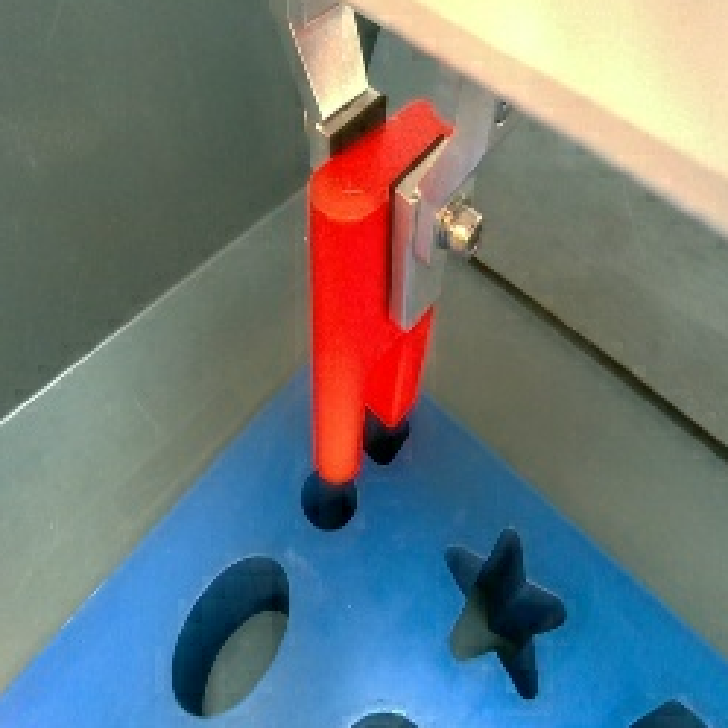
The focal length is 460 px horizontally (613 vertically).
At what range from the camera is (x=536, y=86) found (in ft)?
0.227

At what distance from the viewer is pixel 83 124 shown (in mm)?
236

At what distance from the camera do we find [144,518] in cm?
22.6

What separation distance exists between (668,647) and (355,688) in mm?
115

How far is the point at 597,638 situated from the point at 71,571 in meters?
0.228

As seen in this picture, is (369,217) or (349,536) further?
(349,536)

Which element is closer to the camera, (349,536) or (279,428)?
(349,536)

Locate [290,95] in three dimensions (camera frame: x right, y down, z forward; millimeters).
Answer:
(-53, -146, 327)

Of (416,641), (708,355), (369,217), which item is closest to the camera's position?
(369,217)

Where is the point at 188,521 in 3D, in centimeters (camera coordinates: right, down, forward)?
(-6.8, 4.6, 17.6)

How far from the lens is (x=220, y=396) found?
0.265 m

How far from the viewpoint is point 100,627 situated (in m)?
0.155

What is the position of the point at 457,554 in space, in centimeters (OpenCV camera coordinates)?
(3.7, 5.7, 18.1)

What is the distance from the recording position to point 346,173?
0.397ft

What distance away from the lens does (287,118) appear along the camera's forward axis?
0.332 meters

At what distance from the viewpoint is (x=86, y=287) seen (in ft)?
0.859

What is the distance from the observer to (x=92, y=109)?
23.8 cm

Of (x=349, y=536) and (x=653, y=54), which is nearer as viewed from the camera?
(x=653, y=54)

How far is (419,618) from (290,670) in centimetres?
4.7

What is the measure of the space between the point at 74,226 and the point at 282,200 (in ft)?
0.481

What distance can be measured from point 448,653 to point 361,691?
0.032 m

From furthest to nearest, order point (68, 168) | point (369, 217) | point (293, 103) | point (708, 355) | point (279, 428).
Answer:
1. point (293, 103)
2. point (708, 355)
3. point (68, 168)
4. point (279, 428)
5. point (369, 217)

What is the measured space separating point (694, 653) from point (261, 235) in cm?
29.8
